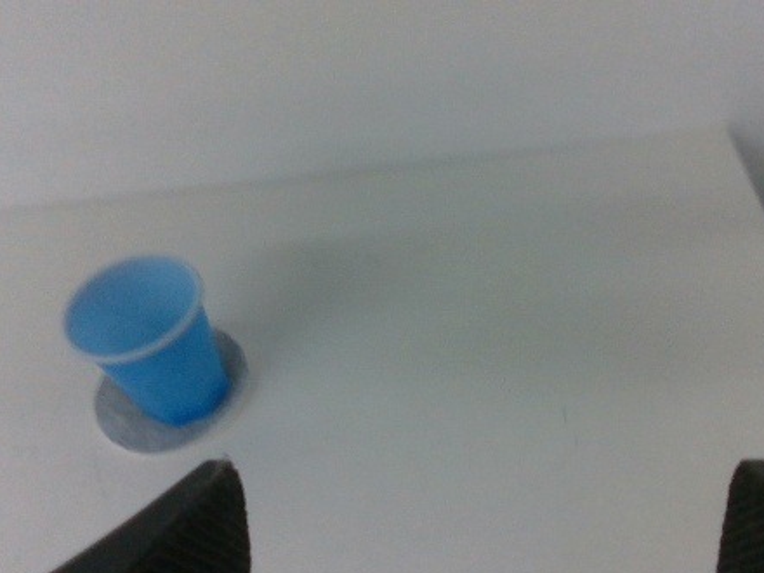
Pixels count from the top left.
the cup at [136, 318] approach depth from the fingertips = 28.7 cm
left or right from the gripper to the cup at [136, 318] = Left
